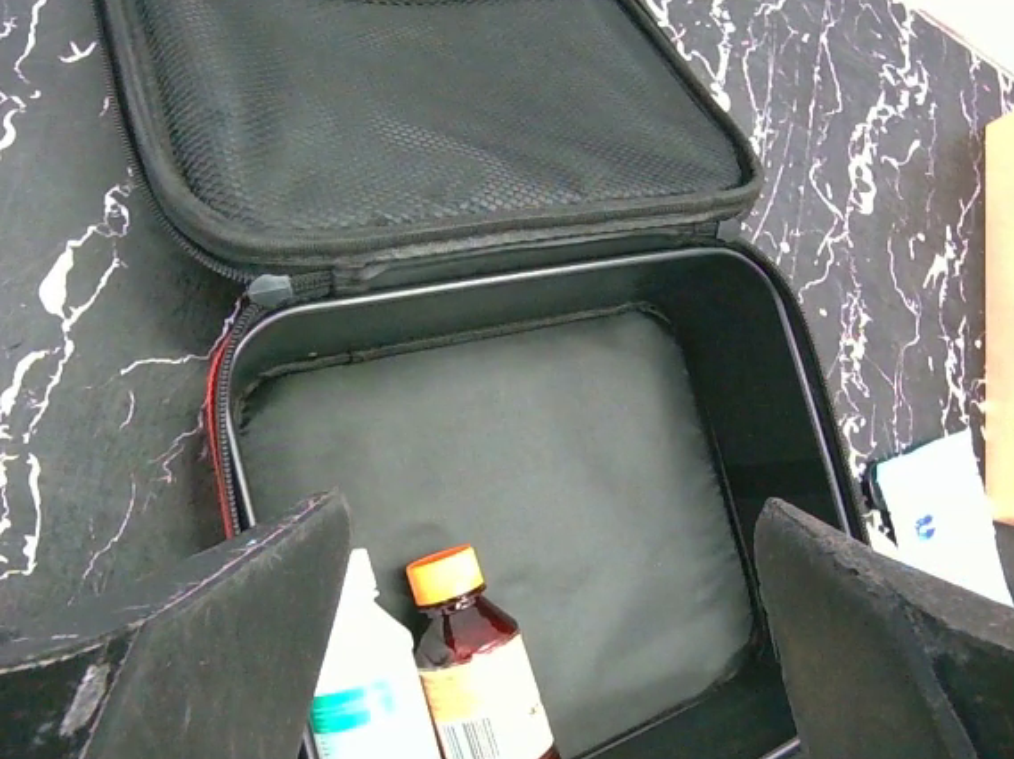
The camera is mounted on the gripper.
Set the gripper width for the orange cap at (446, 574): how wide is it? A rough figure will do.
2 centimeters.
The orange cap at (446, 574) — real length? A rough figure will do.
3 centimeters.
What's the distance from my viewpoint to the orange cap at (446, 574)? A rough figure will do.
28 centimeters.
